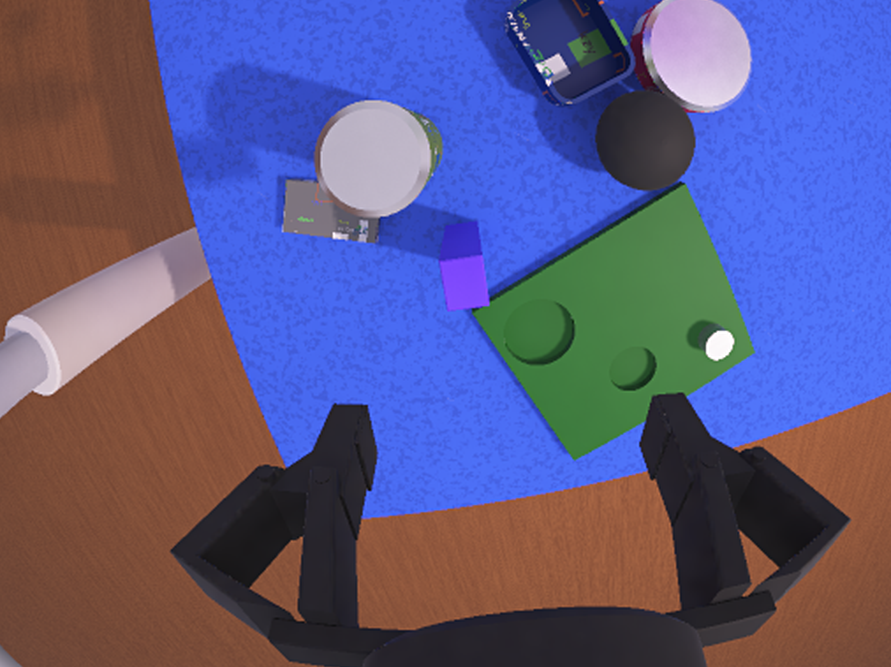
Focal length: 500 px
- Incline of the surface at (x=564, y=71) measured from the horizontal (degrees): 0
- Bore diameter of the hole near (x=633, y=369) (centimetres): 4.0
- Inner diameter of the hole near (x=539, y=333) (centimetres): 5.4
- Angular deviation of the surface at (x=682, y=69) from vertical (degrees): 90
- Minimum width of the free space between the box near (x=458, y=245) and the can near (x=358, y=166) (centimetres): 3.5
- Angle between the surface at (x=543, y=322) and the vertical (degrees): 90
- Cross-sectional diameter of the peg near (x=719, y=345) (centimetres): 2.5
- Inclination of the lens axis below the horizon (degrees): 67
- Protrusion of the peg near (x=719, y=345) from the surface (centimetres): 1.6
